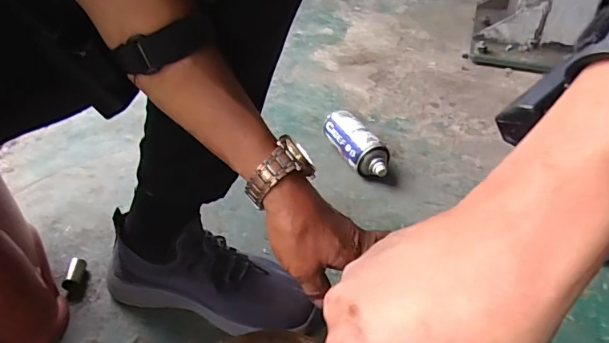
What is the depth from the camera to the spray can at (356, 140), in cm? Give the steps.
Edge pixels: (327, 115), (387, 174)
True span across the line of sight ≈ 14.3 cm
Apparent span = √((387 - 327)² + (174 - 115)²) = 84 px
Focal length ≈ 470 px
Depth = focal length · true span / apparent span = 470 · 14.3 / 84 = 80.0 cm
